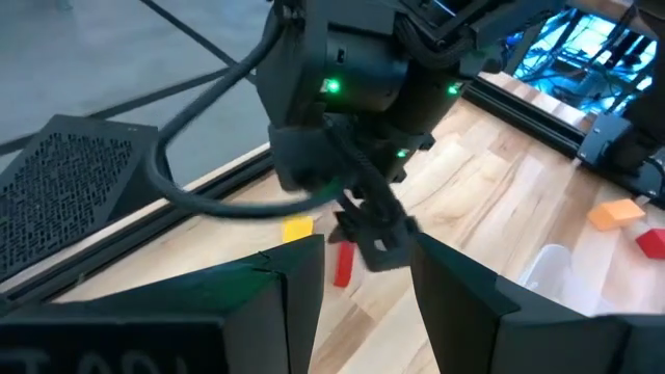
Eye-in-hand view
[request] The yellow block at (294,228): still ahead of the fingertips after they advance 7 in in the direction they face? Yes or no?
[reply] yes
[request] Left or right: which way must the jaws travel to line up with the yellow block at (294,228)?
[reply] left
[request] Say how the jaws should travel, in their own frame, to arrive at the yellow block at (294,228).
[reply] 2.3 in to the left / 4.5 in down / 9.7 in forward
